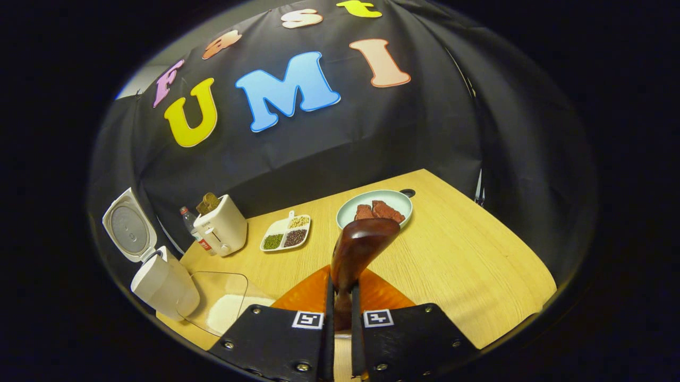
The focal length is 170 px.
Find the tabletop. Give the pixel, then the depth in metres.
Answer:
(451, 254), 0.252 metres

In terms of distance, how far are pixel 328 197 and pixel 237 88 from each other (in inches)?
26.06

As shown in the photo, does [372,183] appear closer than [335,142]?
No

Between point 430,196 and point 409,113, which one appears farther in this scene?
point 409,113

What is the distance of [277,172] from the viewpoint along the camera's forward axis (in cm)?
63.2

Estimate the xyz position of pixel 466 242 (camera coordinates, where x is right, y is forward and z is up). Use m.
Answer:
(0.246, 0.258, -0.110)

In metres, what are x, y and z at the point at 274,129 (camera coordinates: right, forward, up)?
(-0.255, 0.567, 0.274)

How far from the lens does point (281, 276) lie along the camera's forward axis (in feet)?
1.108

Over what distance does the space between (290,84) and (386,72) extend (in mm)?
372

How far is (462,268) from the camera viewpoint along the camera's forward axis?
0.213 m

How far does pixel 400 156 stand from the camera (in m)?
0.628

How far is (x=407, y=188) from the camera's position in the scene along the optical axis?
527mm

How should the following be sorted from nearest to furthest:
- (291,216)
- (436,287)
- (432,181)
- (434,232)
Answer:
(436,287)
(434,232)
(432,181)
(291,216)

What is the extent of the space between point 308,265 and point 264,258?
0.498ft

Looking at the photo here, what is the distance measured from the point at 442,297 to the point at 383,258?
0.495 ft

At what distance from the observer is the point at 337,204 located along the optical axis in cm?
58.4

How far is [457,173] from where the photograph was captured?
60.3 cm

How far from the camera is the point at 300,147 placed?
1.977 feet
